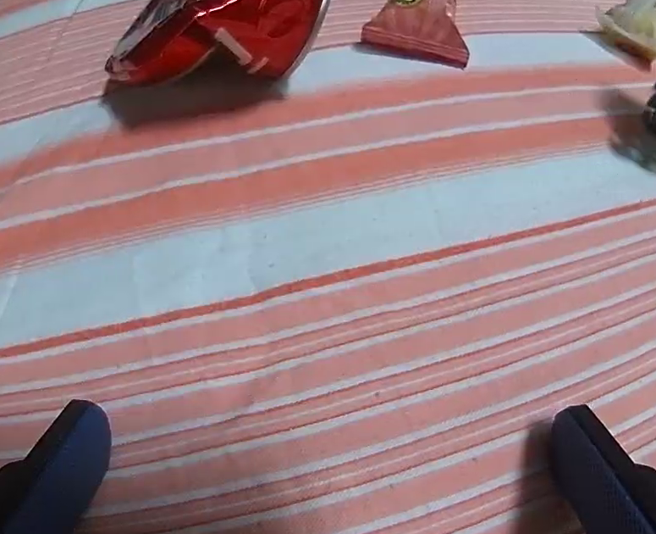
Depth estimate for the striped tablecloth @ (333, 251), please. 143 millimetres
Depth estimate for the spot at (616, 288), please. 138 millimetres
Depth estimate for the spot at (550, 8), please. 241 millimetres
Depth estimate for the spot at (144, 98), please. 183 millimetres
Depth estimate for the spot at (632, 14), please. 205 millimetres
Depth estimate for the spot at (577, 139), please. 175 millimetres
